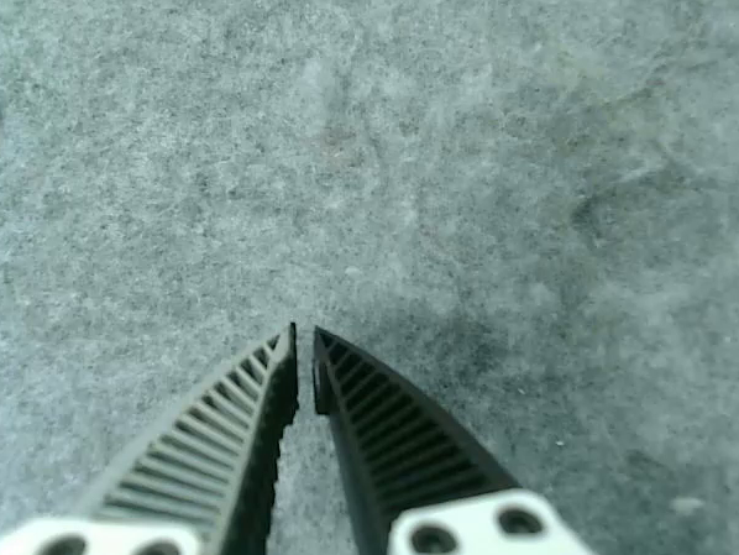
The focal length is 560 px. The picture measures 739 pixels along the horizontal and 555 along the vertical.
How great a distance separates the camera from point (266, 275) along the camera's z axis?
162mm

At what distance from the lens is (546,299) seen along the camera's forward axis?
15.7 centimetres

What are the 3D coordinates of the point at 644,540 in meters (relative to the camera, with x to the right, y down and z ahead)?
(0.070, 0.067, 0.143)

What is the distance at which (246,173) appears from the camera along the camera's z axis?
0.168 meters

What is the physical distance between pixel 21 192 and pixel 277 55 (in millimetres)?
89

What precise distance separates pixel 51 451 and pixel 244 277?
0.234ft

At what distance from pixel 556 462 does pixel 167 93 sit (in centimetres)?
15.6

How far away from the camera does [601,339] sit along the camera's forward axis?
0.153 meters

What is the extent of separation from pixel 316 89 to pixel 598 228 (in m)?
0.093

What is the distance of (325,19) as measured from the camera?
177 mm

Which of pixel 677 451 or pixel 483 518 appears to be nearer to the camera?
pixel 483 518

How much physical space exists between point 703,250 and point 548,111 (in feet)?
0.191

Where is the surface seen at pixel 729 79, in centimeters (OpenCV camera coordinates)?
(10.6, -5.8, 16.6)

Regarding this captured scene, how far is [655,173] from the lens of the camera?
0.162 metres

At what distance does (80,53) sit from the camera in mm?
178

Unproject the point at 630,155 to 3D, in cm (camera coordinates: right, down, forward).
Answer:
(7.5, -3.5, 16.4)

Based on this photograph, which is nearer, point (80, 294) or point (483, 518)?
point (483, 518)

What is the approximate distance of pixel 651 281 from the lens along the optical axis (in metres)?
0.156

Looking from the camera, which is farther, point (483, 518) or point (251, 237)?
point (251, 237)

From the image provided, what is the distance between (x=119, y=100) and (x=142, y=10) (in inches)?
1.25

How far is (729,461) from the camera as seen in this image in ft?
0.477
